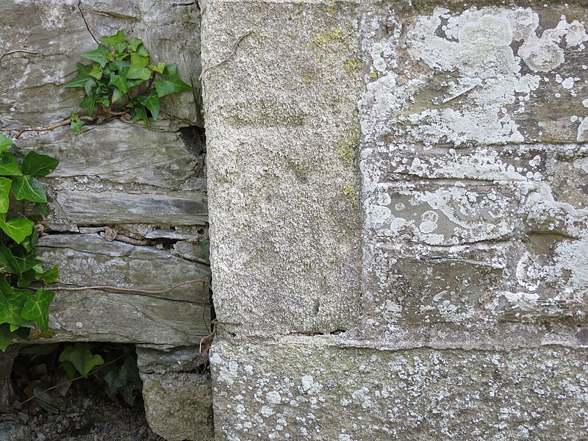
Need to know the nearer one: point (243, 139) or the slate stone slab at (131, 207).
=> Between point (243, 139) and the slate stone slab at (131, 207), the one closer to the camera is point (243, 139).
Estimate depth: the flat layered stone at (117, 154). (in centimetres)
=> The camera depth at the flat layered stone at (117, 154) is 104.2 centimetres.
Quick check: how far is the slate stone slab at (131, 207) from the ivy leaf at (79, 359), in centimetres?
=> Between the slate stone slab at (131, 207) and the ivy leaf at (79, 359), the distance is 28.2 centimetres.
